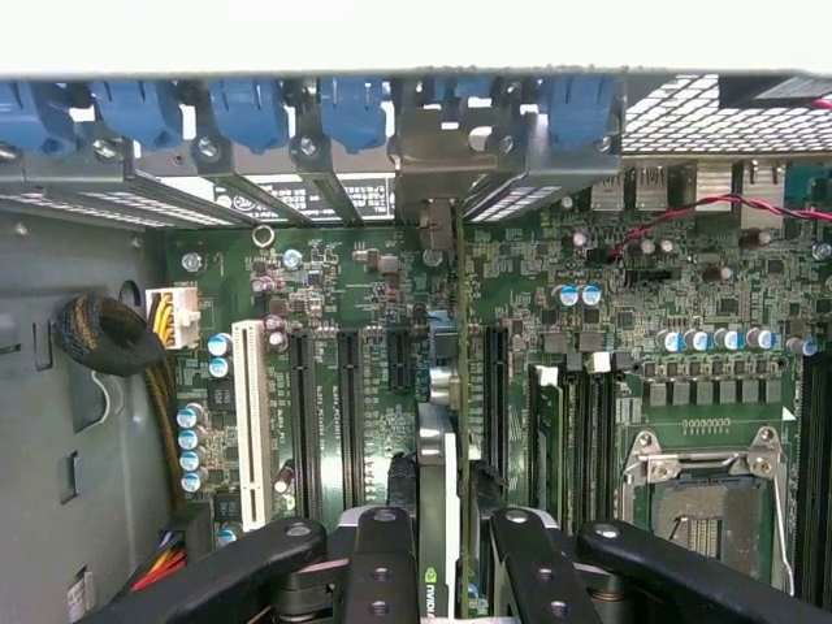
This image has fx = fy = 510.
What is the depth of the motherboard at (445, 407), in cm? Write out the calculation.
Real size ≈ 27.2 cm
Edge pixels: (184, 428), (805, 380)
Apparent size = √((805 − 184)² + (428 − 380)²) = 623 px
Distance from the camera = focal length × real size / apparent size = 510 × 27.2 / 623 = 22.3 cm
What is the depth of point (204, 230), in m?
0.21
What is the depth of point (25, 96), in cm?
8.8
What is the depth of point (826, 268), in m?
0.22
